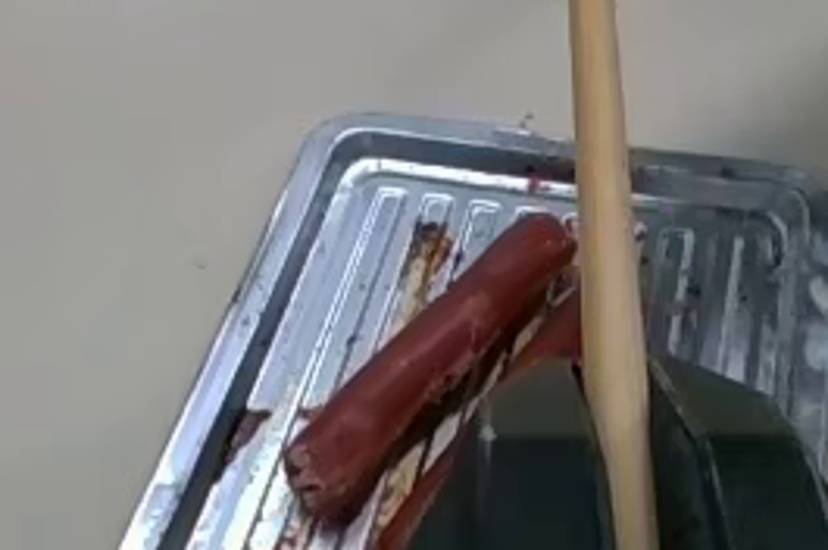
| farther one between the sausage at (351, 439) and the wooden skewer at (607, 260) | sausage |
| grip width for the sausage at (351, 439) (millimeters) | 17 |
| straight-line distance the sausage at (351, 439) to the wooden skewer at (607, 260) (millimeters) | 165 |
